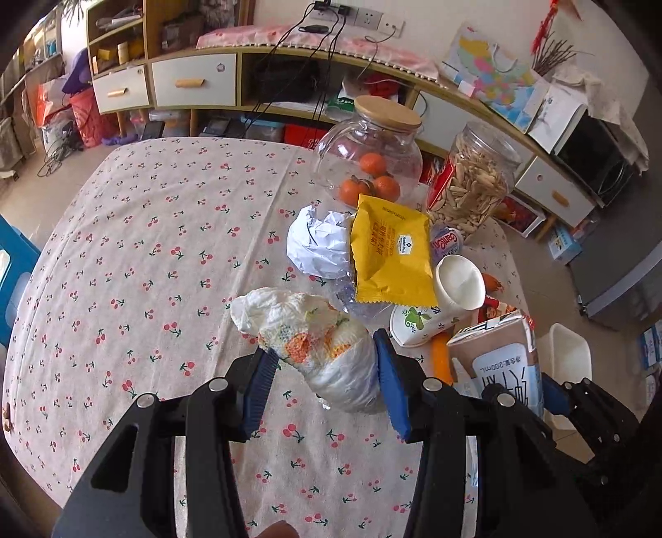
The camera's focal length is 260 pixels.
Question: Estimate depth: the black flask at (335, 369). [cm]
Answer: There isn't a black flask in this view.

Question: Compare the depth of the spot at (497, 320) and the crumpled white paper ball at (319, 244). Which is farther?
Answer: The crumpled white paper ball at (319, 244)

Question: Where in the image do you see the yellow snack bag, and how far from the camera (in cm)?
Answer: (389, 257), 20.4 cm

